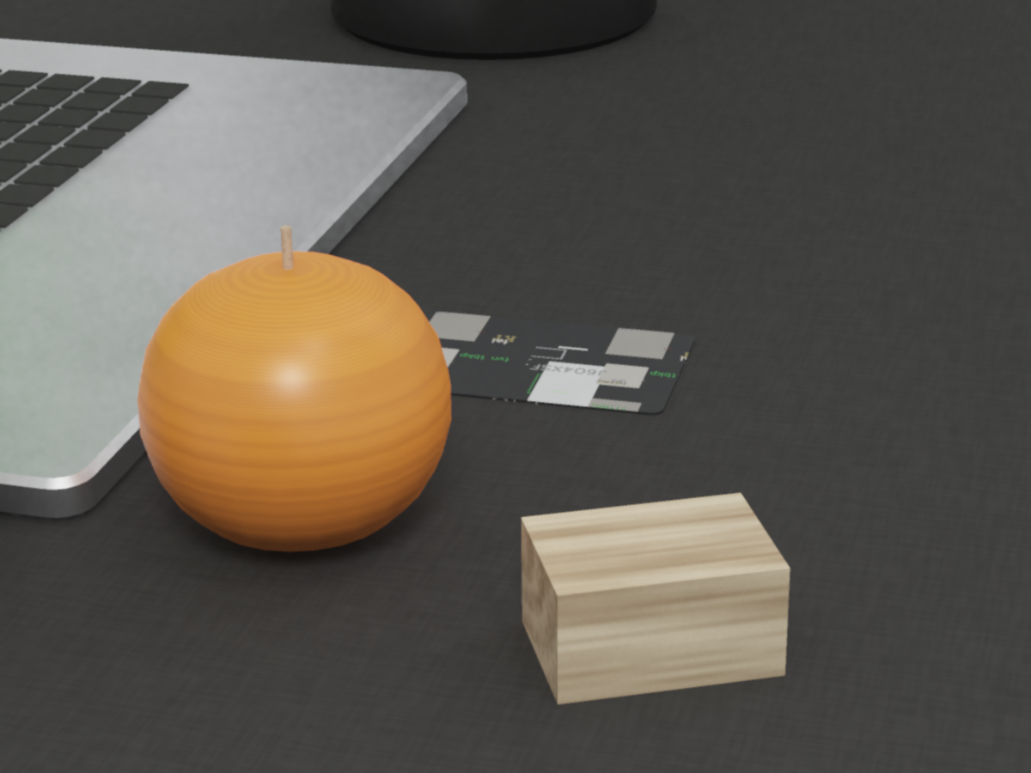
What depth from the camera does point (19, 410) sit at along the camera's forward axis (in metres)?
0.611

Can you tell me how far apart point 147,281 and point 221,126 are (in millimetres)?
142

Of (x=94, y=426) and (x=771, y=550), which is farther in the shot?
(x=94, y=426)

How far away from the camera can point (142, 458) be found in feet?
2.008

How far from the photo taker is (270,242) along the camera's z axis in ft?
2.356

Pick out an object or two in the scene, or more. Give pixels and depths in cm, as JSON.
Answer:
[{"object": "block", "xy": [653, 597], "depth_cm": 49.7}]

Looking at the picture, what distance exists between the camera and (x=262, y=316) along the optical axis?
532 millimetres

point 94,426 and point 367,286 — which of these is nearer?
point 367,286

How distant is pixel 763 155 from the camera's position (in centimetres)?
82.1

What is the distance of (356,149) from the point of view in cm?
79.6

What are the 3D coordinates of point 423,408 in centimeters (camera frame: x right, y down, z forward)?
(-2.1, 0.5, 54.2)

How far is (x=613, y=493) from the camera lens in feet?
1.940

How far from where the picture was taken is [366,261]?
735 mm

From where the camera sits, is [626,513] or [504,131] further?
[504,131]

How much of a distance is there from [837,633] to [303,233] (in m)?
0.262

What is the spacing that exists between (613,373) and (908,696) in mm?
176

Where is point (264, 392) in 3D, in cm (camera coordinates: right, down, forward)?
(-5.7, 0.1, 52.5)

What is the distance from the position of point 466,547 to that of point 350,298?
7.1cm
